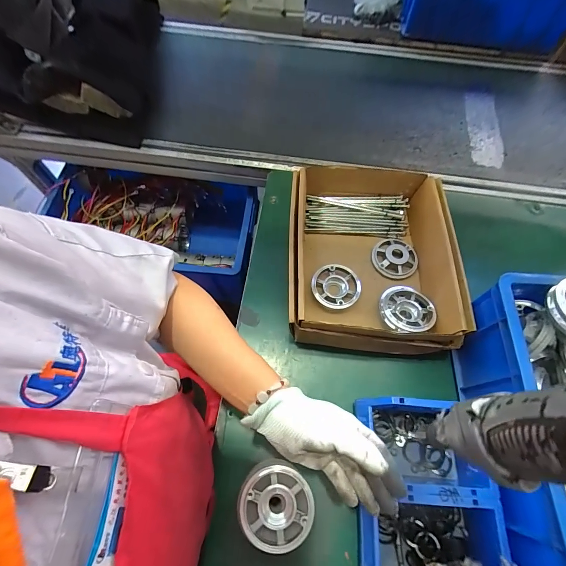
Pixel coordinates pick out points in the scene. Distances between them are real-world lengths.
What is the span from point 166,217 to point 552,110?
1027 millimetres

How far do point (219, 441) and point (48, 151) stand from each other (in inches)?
29.26

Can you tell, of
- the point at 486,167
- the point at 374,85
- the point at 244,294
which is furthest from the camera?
the point at 374,85

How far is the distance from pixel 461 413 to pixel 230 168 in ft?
2.106

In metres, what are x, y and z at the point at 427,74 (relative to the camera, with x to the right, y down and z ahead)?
(0.392, -0.567, 0.872)

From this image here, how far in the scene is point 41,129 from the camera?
0.696 metres

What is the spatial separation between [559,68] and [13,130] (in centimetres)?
135.6

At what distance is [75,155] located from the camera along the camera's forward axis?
716mm

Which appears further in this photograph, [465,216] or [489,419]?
[465,216]

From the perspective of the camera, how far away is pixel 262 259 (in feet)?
1.851

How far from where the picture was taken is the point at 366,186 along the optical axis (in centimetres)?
58.9

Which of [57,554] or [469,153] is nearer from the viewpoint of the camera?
[57,554]

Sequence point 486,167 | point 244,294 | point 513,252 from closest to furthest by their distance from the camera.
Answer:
point 244,294
point 513,252
point 486,167

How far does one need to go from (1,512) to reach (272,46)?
1.076 meters

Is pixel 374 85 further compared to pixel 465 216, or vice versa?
pixel 374 85

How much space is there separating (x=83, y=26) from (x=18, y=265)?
0.896 metres

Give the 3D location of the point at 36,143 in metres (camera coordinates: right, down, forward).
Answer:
(-0.542, -0.306, 0.693)

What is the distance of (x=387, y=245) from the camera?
563mm

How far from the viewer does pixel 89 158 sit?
71.9 cm

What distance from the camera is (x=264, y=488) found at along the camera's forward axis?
34.7 cm

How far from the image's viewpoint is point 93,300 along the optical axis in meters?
0.233

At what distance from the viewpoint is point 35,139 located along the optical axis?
0.688 metres

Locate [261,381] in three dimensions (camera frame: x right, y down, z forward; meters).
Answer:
(-0.023, 0.104, 0.323)
